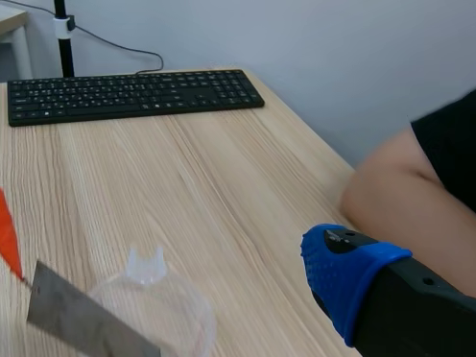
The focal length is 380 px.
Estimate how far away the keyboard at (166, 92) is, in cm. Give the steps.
Actual size ~ 41.5 cm
Edge pixels: (7, 104), (253, 86)
Size in pixels = sqrt((253 - 7)**2 + (104 - 86)**2) = 247 px
Depth = focal length * actual size / size in pixels = 380 * 41.5 / 247 = 63.8 cm
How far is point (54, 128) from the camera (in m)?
0.56
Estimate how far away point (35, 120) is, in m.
0.55
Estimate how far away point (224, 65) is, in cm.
77.2
